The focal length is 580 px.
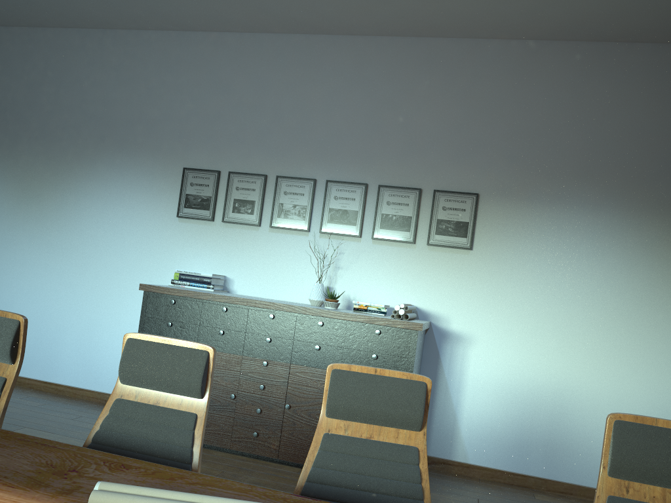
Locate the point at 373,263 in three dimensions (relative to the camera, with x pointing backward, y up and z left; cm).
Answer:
(-514, 13, -34)

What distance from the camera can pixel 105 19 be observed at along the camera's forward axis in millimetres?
5672

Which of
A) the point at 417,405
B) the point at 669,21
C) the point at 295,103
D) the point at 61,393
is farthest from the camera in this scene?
the point at 61,393

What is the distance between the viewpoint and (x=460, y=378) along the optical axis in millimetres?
4913

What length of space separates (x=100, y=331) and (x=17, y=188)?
1785 mm

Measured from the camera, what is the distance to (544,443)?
4737mm

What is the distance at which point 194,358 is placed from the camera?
2.21 meters

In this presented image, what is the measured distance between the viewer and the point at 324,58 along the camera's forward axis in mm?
5336

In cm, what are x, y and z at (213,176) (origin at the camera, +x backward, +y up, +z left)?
(-551, 97, 115)

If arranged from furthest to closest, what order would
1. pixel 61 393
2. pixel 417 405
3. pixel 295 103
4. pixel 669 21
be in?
pixel 61 393 → pixel 295 103 → pixel 669 21 → pixel 417 405

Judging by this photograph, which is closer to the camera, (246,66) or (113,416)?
(113,416)

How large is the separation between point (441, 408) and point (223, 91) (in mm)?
3562

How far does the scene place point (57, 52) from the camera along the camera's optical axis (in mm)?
6012

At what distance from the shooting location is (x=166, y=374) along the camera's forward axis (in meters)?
2.21

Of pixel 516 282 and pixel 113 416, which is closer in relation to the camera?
pixel 113 416

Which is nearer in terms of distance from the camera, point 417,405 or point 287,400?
point 417,405

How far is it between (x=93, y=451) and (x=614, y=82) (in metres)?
4.75

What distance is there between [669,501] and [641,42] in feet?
13.7

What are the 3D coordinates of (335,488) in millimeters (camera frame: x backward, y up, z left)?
(-2070, -749, -1)

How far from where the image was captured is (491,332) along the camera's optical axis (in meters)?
4.88

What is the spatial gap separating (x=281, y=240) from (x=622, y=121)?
10.0 feet

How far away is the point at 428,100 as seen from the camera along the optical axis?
16.7ft

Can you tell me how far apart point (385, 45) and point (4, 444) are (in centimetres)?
456
